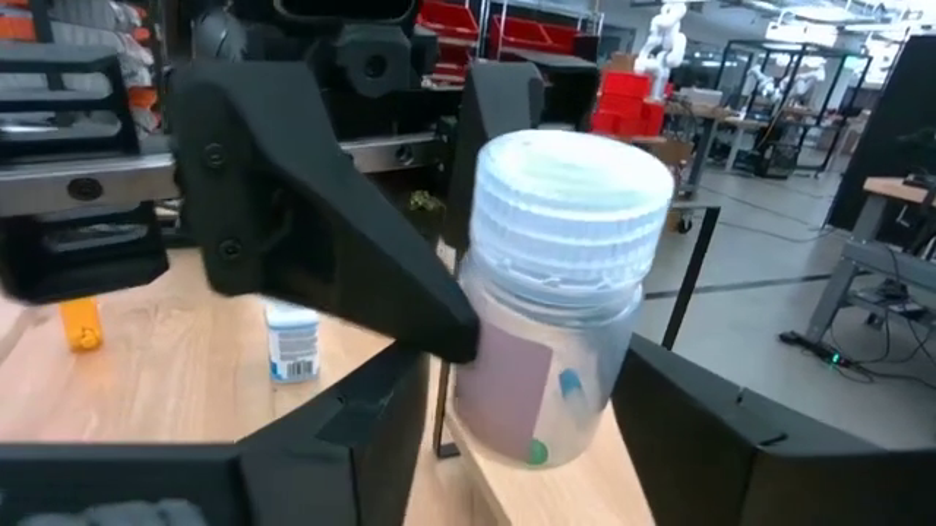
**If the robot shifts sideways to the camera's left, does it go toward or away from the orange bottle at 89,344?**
Toward

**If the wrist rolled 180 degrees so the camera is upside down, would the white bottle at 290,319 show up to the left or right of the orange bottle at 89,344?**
Left

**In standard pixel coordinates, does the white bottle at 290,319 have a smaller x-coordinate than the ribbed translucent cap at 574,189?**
Yes

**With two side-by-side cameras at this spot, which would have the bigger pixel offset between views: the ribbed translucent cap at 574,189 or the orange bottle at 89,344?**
The ribbed translucent cap

